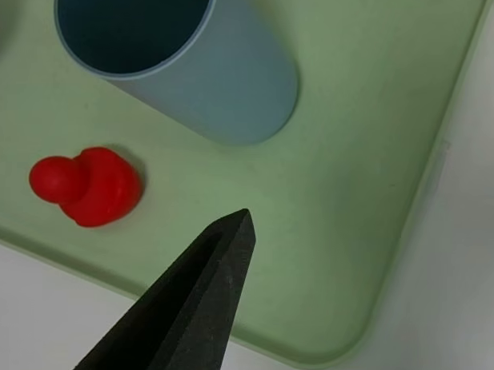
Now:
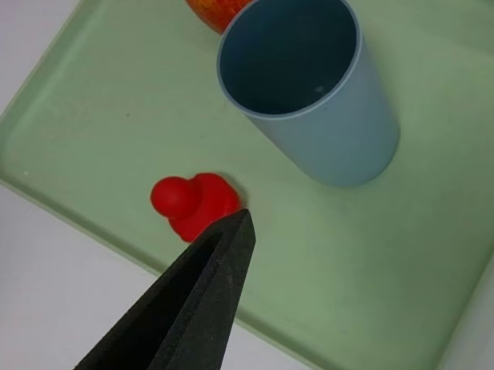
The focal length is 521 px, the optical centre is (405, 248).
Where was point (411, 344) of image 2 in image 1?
[338, 305]
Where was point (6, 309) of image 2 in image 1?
out of view
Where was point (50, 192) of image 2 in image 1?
out of view
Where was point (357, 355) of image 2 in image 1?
[284, 324]
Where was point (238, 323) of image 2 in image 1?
hidden
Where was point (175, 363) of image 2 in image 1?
on the gripper
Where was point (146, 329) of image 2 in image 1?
on the gripper
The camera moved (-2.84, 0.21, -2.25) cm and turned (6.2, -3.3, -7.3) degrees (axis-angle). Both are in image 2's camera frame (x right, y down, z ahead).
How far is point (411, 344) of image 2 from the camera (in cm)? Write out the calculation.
Match in image 1: (338, 305)
Lens distortion: small
Corrected for the turn = (338, 305) rotated by (-6.2, 3.3, 7.3) degrees = (357, 355)
Parallax in x = 357 − 411 = -54 px
Pixels from centre = 357 − 405 = -48 px
Depth = (focal length × move right − pixels from centre × move ahead) / parallax = (521 × (-2.84) − (-48) × (-2.25)) / (-54) = (-1479.64 − 108) / (-54) = -1587.64 / (-54) = 29.4 cm
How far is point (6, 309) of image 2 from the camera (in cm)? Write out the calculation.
Match in image 1: out of view, so can't triangulate
Depth ≈ 35.9 cm
